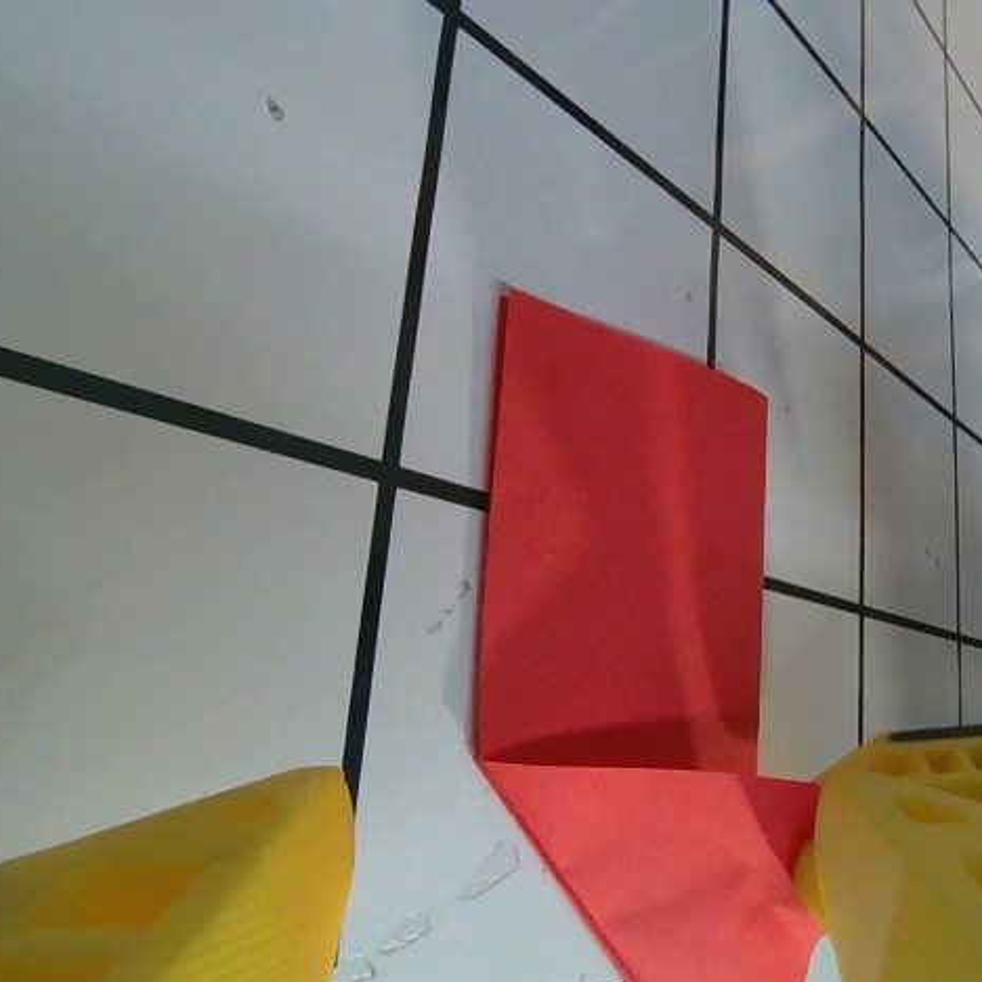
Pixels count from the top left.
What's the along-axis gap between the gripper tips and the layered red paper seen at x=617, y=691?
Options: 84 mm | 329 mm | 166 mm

84 mm

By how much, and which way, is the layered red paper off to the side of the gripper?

9 mm right.

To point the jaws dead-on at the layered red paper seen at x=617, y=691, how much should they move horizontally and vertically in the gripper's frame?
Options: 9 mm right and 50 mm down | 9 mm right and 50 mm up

9 mm right and 50 mm down

